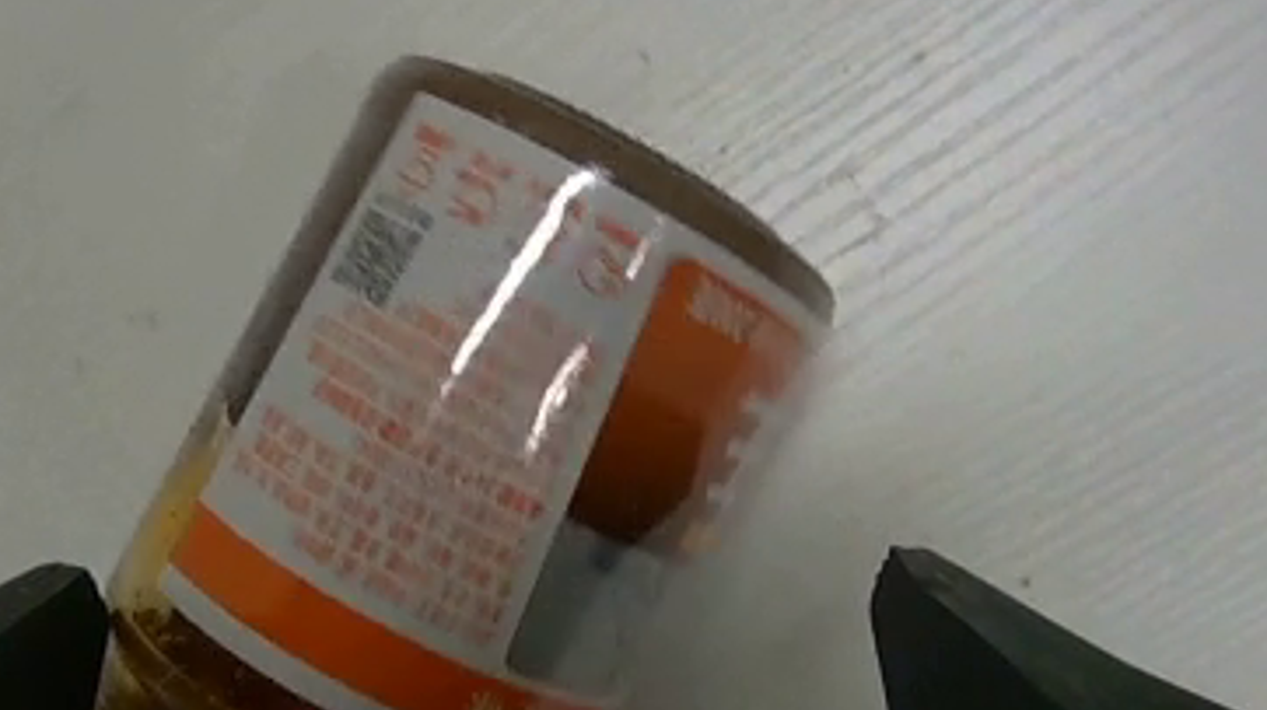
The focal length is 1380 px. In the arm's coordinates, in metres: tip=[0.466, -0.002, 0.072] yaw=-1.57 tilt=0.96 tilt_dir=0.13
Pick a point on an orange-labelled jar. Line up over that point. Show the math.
Orange-labelled jar: at (456, 435)
Going straight down, the gripper lands at: (485, 589)
Gap right in the picture ≈ 0.000 m
Gap up in the picture ≈ 0.016 m
Picture right, in the arm's axes = (cos(yaw), sin(yaw)) = (cos(-1.57), sin(-1.57)) = (0.001, -1.000)
Picture up, in the arm's axes = (-sin(yaw), cos(yaw)) = (1.000, 0.001)
Move = gap right × picture right + gap up × picture up = 0.000 × (0.001, -1.000) + 0.016 × (1.000, 0.001) = (0.016, 0.000) m
Goal = tip + move = (0.466, -0.002) + (0.016, 0.000) = (0.482, -0.002) m
Length of the move = √(0.016² + 0.000²) = 0.016 m
Lined up before moving (within 0.02 m)? 0.016 < 0.02, so yes
